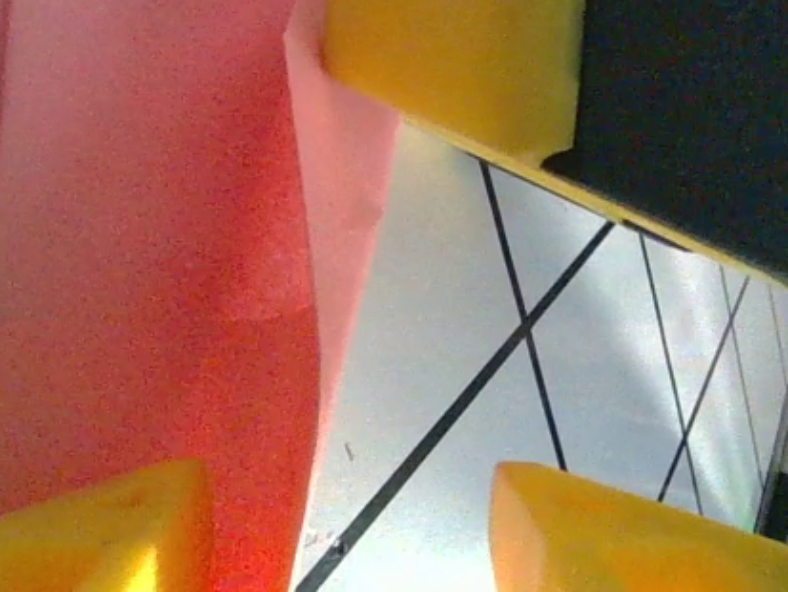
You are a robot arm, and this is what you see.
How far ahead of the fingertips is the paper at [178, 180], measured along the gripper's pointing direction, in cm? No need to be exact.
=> 3 cm
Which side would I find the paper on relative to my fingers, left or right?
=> left
